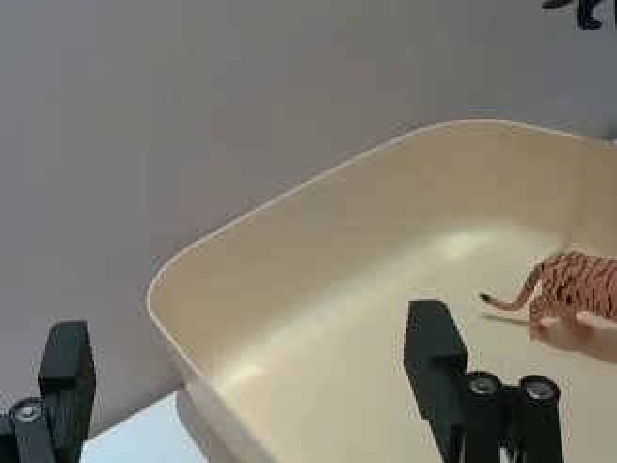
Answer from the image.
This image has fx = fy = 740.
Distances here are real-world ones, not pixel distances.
Q1. How long would a straight line from the spot at pixel [83, 110] to the spot at pixel [119, 341] be? Roughly is fine.
A1. 13 cm

Q2. I'd like the distance from the camera to the spot at pixel [21, 202]. Roughly is fine.
A2. 34 cm

Q3. What's the distance to the spot at pixel [83, 110] from the camera position? Roughly is fine.
A3. 34 cm

Q4. Tell me the distance between the spot at pixel [117, 189] and the spot at pixel [21, 202]. Roughly is fine.
A4. 5 cm

Q5. Could you tell me how far apart the spot at pixel [14, 388] and the spot at pixel [501, 72] really are? Roughly is fine.
A5. 36 cm

Q6. Estimate depth: the spot at pixel [288, 288]. Roughly is fine.
A6. 42 cm

Q7. How far back from the lens is the spot at pixel [119, 341]? Roughly is fine.
A7. 39 cm

